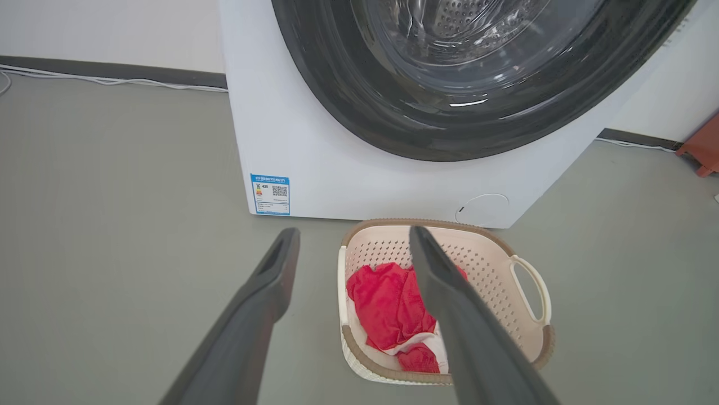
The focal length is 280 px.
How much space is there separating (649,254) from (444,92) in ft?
2.654

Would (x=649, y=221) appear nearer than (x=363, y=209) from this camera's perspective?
No

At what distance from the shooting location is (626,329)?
56.3cm

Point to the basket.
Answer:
(495,269)

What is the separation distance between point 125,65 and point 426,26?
1055 mm

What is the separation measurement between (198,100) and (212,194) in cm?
40.9

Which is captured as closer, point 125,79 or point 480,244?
point 480,244

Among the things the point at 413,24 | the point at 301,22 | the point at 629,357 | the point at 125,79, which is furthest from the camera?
the point at 125,79

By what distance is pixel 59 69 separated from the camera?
83.5 centimetres

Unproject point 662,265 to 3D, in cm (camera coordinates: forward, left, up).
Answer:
(70.2, -81.2, -16.9)

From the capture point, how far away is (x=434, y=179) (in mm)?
515

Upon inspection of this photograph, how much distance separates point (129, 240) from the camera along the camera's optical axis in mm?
516

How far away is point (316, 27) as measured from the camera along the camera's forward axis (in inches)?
11.36

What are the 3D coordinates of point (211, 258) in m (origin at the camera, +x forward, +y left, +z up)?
(0.522, 0.282, -0.107)

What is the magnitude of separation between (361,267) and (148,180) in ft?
1.723

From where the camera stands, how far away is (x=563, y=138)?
453mm

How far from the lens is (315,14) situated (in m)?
0.280

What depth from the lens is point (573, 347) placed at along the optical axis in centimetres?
52.0
